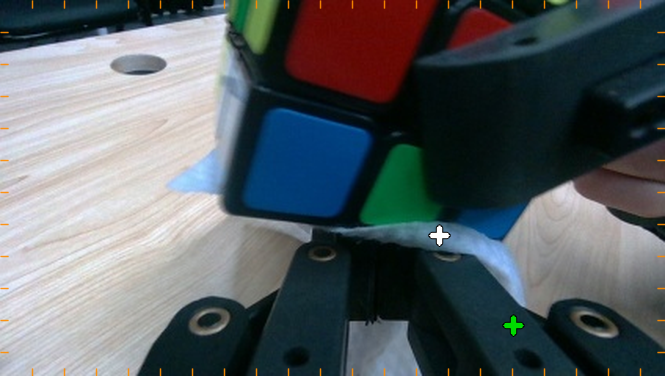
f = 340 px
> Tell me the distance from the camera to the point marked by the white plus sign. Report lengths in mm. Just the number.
90
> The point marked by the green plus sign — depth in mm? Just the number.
61
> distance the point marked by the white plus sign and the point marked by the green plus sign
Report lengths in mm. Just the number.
32
